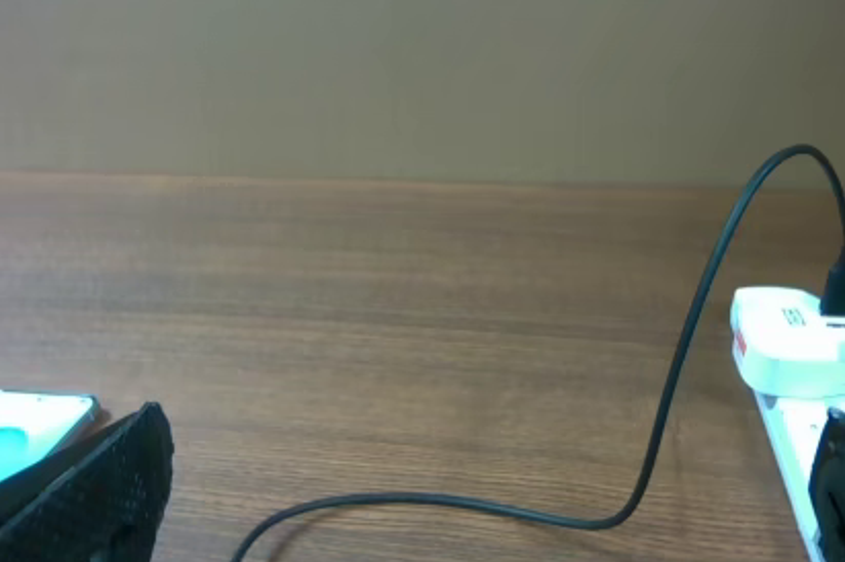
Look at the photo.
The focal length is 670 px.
Please report the distance between the lens and the phone. Give it in m. -> 0.345 metres
Figure out whether the phone lies left or right of the hand. -> left
